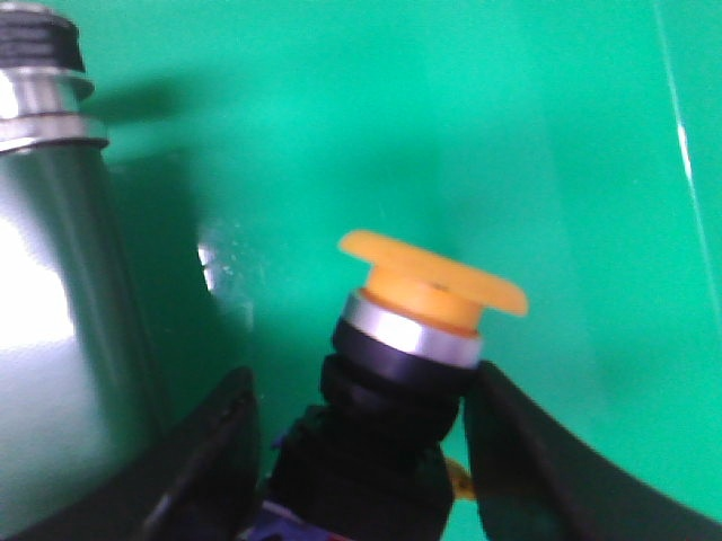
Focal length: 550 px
At what distance from the camera does the point at 398,107 appear? (Unit: inches)
Answer:
6.6 in
At what distance from the camera does the point at 451,304 appear? (Unit: inches)
Answer:
4.1 in
At what distance from the camera does the point at 420,331 appear? (Unit: inches)
Answer:
3.9 in
At what distance from the camera does the point at 557,520 appear? (Unit: inches)
Answer:
2.7 in
At what distance from the camera does the point at 608,253 appear? (Unit: inches)
Answer:
7.0 in
